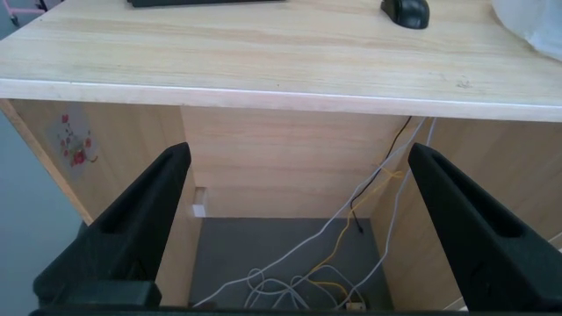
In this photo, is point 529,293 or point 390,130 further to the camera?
point 390,130

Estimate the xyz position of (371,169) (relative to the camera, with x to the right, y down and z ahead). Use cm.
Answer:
(32.8, 0.8, 104.8)

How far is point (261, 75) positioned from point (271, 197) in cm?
89.8

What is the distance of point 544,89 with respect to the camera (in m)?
0.302

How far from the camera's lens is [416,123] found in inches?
34.22

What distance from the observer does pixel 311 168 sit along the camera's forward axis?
3.372 ft

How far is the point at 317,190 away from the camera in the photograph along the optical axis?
1.123 meters

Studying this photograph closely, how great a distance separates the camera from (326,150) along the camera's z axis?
3.177 ft

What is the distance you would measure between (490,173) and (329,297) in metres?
0.686

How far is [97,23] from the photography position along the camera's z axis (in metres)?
0.329

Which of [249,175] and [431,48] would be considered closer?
[431,48]

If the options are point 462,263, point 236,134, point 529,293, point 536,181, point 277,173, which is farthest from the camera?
point 277,173

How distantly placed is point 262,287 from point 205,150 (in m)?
0.542

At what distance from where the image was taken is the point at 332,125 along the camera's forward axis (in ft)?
2.923

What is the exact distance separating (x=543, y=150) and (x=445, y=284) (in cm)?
44.3

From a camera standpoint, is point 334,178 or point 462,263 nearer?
point 462,263

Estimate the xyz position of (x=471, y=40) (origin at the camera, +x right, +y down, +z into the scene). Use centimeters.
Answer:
(25.2, -17.0, 38.1)

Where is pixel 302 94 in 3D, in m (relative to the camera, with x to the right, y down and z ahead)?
(0.018, -0.065, 0.255)

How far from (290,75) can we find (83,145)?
1.017 feet

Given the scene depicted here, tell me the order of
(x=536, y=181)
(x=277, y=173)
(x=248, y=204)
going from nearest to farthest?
(x=536, y=181) → (x=277, y=173) → (x=248, y=204)

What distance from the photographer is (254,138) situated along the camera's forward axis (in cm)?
91.6

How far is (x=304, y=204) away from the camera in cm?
118.4

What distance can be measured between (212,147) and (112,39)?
0.634m
